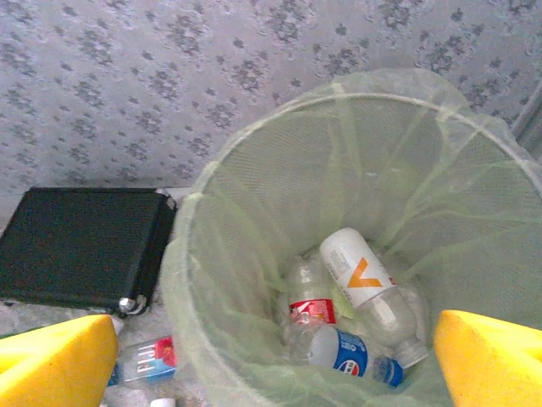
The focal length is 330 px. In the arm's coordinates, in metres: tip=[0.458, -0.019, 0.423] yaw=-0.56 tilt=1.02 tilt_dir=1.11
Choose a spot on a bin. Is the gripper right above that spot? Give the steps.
Bin: at (383, 153)
Going straight down, the gripper lands at: (312, 373)
Error right in the picture ~ 0.084 m
Error up in the picture ~ 0.200 m
Picture right, in the arm's axes = (cos(yaw), sin(yaw)) = (cos(-0.56), sin(-0.56)) = (0.847, -0.531)
Picture up, in the arm's axes = (-sin(yaw), cos(yaw)) = (0.531, 0.847)
Move = error right * picture right + error up * picture up = 0.084 * (0.847, -0.531) + 0.200 * (0.531, 0.847) = (0.177, 0.125) m
Goal = tip + move = (0.458, -0.019) + (0.177, 0.125) = (0.635, 0.106) m
Length of the move = sqrt(0.177**2 + 0.125**2) = 0.217 m
Lined up (within 0.02 m)? 0.217 >= 0.02, so no
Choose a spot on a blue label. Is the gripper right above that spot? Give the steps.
Blue label: at (351, 360)
Going straight down, the gripper lands at: (312, 373)
Error right in the picture ~ 0.030 m
Error up in the picture ~ 0.029 m
Picture right, in the arm's axes = (cos(yaw), sin(yaw)) = (cos(-0.56), sin(-0.56)) = (0.847, -0.531)
Picture up, in the arm's axes = (-sin(yaw), cos(yaw)) = (0.531, 0.847)
Move = error right * picture right + error up * picture up = 0.030 * (0.847, -0.531) + 0.029 * (0.531, 0.847) = (0.041, 0.009) m
Goal = tip + move = (0.458, -0.019) + (0.041, 0.009) = (0.499, -0.010) m
Length of the move = sqrt(0.041**2 + 0.009**2) = 0.042 m
Lined up (within 0.02 m)? 0.042 >= 0.02, so no
